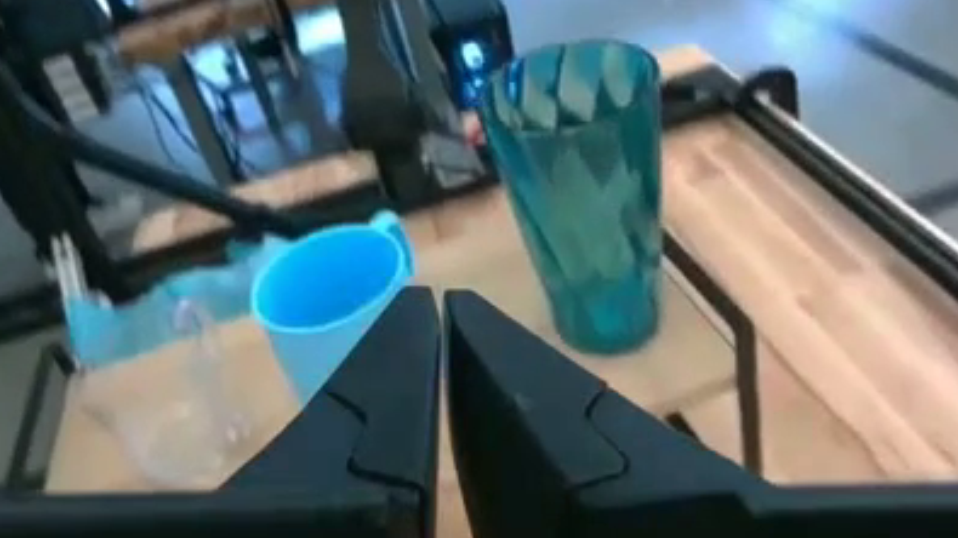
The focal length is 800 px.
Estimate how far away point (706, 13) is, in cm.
297.4
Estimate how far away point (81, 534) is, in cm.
3.5
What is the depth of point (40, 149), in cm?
79.1
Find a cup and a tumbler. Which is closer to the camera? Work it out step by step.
Cup: at (180, 396), depth ≈ 50.9 cm
Tumbler: at (583, 190), depth ≈ 36.8 cm
Compare the depths: 36.8 < 50.9
Answer: tumbler
